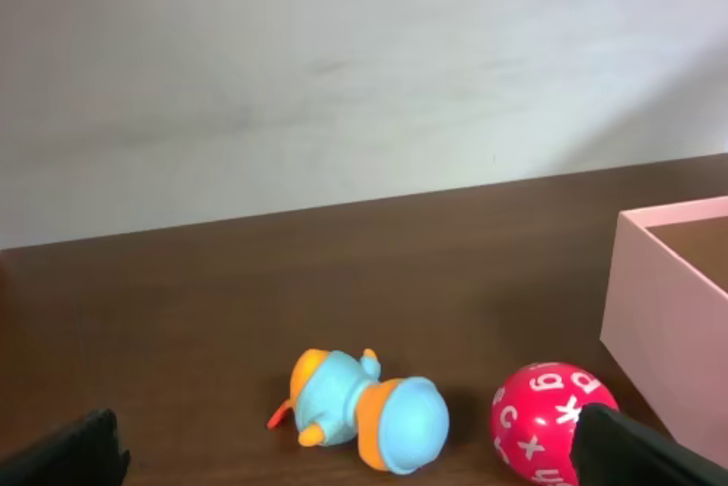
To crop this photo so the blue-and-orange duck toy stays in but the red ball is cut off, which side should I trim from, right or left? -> Right.
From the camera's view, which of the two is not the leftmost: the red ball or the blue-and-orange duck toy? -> The red ball.
